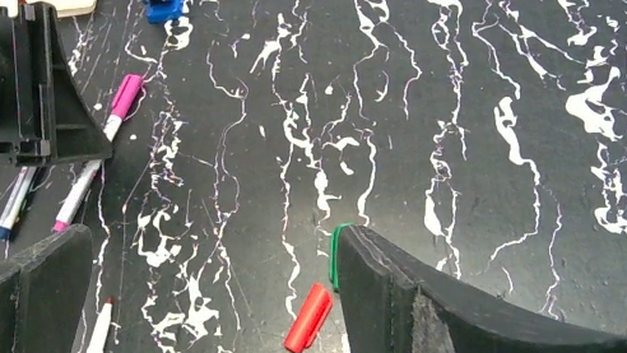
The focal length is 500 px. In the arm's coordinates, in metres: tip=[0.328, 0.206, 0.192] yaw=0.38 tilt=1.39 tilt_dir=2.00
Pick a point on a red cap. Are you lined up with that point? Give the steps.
Red cap: at (309, 317)
Where the gripper would land if lowered vertically: (289, 341)
Gap right in the image ≈ 0.012 m
Gap up in the image ≈ 0.012 m
Image right, in the arm's axes = (cos(yaw), sin(yaw)) = (cos(0.38), sin(0.38)) = (0.929, 0.371)
Image up, in the arm's axes = (-sin(yaw), cos(yaw)) = (-0.371, 0.929)
Move = gap right · image right + gap up · image up = 0.012 · (0.929, 0.371) + 0.012 · (-0.371, 0.929) = (0.007, 0.016) m
New position = tip + move = (0.328, 0.206) + (0.007, 0.016) = (0.335, 0.222) m
Length of the move = √(0.007² + 0.016²) = 0.017 m
Lined up (within 0.02 m)? 0.017 < 0.02, so yes
